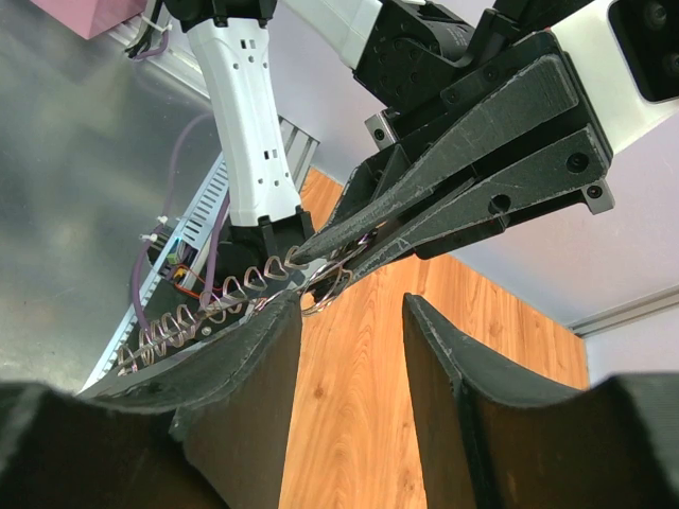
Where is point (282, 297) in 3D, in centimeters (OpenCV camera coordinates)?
(-1.8, 1.4, 14.6)

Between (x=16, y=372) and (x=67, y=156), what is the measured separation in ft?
0.825

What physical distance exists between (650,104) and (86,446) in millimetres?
205

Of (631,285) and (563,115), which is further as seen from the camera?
(631,285)

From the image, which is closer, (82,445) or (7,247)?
(82,445)

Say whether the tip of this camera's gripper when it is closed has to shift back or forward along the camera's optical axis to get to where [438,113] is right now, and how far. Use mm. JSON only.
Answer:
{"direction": "forward", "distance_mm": 61}

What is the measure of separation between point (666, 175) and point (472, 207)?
0.684 meters

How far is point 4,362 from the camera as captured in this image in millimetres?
423

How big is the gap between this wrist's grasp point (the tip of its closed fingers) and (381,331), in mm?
544

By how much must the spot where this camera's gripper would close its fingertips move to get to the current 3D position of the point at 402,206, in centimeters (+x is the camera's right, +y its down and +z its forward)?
(2.5, -3.6, 2.4)

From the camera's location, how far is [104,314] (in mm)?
485

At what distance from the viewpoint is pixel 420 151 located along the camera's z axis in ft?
0.671

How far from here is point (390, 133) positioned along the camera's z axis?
224 mm

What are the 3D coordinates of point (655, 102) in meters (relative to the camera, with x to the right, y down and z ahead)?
(0.119, -0.057, 0.165)

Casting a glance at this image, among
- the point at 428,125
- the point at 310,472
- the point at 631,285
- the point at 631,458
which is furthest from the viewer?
the point at 631,285

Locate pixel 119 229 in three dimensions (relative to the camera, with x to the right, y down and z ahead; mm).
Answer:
(-254, -29, 533)

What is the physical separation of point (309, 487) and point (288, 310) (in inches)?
18.27

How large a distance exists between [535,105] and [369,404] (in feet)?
1.702

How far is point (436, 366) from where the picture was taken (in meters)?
0.099

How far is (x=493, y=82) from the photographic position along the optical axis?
0.180 meters

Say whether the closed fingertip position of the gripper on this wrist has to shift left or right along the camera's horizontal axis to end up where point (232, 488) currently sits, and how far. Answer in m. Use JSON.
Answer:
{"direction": "left", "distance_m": 0.017}

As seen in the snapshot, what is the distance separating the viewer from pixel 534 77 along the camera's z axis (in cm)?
16.3

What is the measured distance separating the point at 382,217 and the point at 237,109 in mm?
309

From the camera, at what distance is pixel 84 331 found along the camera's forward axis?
468mm

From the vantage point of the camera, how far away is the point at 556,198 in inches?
7.44

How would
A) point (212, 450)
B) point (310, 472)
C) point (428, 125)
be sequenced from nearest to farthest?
point (212, 450), point (428, 125), point (310, 472)

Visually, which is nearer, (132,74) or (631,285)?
(132,74)
